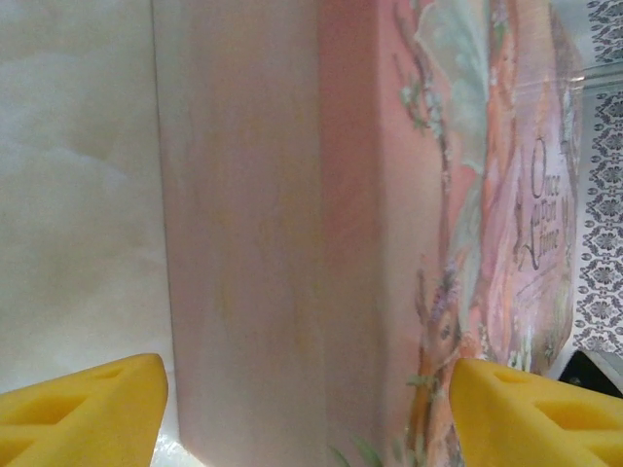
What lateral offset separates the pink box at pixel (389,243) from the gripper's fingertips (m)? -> 0.015 m right
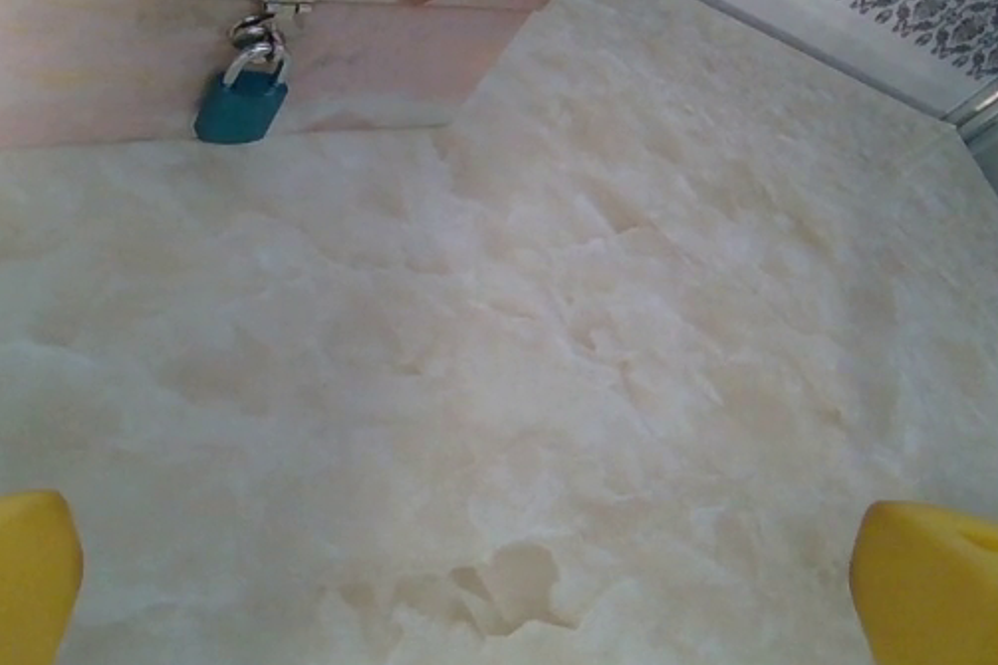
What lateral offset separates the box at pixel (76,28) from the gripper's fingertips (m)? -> 0.104 m left
